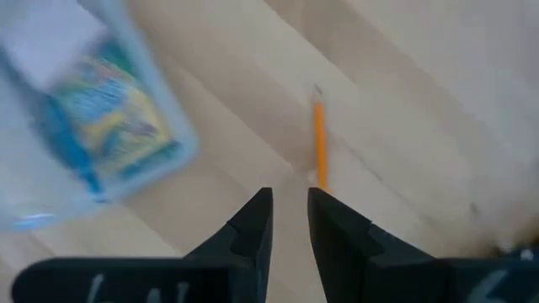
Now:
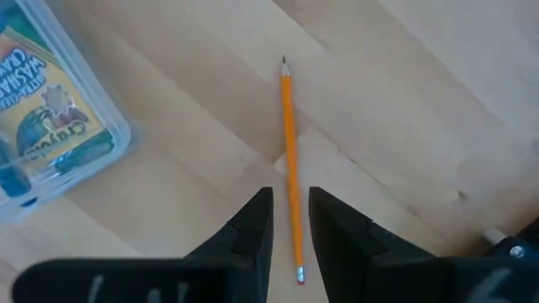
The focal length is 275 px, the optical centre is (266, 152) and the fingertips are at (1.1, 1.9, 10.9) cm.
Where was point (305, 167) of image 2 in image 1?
[333, 180]
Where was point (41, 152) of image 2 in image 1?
[117, 159]
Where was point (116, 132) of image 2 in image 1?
[182, 145]
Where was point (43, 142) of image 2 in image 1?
[120, 151]
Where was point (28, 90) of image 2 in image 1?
[113, 108]
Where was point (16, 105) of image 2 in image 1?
[101, 119]
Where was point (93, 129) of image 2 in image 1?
[163, 141]
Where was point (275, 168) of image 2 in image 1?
[309, 181]
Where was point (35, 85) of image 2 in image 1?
[120, 104]
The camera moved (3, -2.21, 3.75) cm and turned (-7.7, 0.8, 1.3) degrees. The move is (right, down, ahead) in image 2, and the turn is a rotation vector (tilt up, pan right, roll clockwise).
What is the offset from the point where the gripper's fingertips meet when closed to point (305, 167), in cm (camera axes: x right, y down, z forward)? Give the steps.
Same point in image 1: (333, 180)
Lens distortion: small
With the camera's turn undone = (333, 180) rotated by (7.7, -0.8, -1.3) degrees = (329, 141)
Shift in y = 141 − 167 = -26 px
Pixels from centre = 141 − 152 = -11 px
Depth = (focal length × move down − pixels from centre × move ahead) / shift = (275 × (-2.21) − (-11) × 3.75) / (-26) = (-607.75 − (-41.25)) / (-26) = -566.5 / (-26) = 21.8 cm
Right of the camera = (x − centre x) × depth / focal length = (305 − 266) × 21.8 / 275 = 3.1 cm
Down from the camera = (y − centre y) × depth / focal length = (167 − 152) × 21.8 / 275 = 1.2 cm
Offset = (right, down, depth) − fingertips = (3.1, 1.2, 21.8) − (1.1, 1.9, 10.9) = (2.0, -0.7, 10.9) cm
Would the fingertips close on that exact spot? no
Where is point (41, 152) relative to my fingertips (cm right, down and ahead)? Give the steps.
Same point in image 1: (117, 159)
Lens distortion: small
With the camera's turn undone = (117, 159) rotated by (7.7, -0.8, -1.3) degrees = (111, 125)
Shift in x = 111 − 41 = 70 px
Pixels from centre = 111 − 266 = -155 px
Depth = (focal length × move right − pixels from centre × move ahead) / shift = (275 × 3 − (-155) × 3.75) / 70 = (825 − (-581.25)) / 70 = 1406.25 / 70 = 20.1 cm
Right of the camera ≈ -16.7 cm
Down from the camera ≈ 0.0 cm
Offset = (right, down, depth) − fingertips = (-16.7, 0.0, 20.1) − (1.1, 1.9, 10.9) = (-17.8, -1.9, 9.2) cm
Would the fingertips close on that exact spot? no
